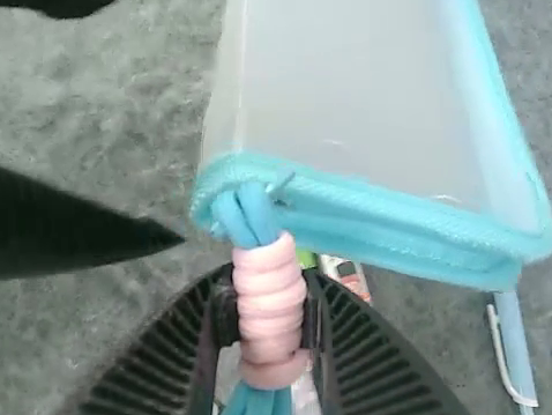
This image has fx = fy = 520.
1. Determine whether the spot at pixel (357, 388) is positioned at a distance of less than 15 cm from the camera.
Yes.
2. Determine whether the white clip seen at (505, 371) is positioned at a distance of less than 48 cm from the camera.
Yes.
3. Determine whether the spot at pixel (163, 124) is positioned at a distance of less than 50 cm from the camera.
Yes.
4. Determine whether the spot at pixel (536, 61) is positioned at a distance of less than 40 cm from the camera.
Yes.
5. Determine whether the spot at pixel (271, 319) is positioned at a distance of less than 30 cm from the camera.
Yes.
